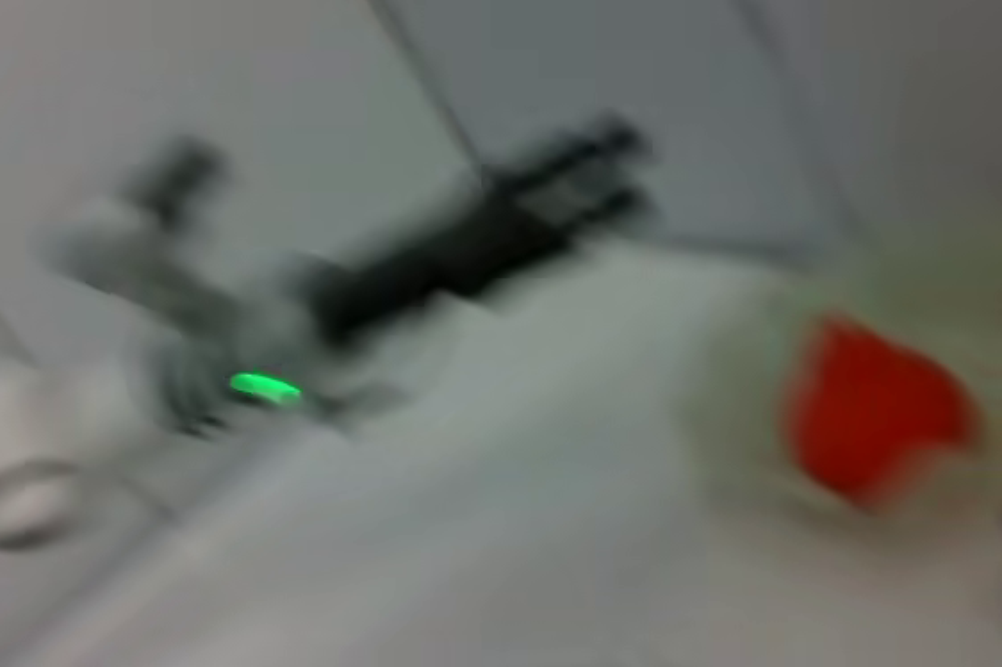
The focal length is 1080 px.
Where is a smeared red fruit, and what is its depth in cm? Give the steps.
Location: (872, 407)
Edge pixels: (842, 494), (911, 350)
Apparent size = √((911 − 842)² + (494 − 350)²) = 160 px
Real size ≈ 8.1 cm
Distance from the camera = focal length × real size ÷ apparent size = 1080 × 8.1 ÷ 160 = 54.7 cm
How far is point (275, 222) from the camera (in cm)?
91.9
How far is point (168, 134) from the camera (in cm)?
86.2
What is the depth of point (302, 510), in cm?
90.5
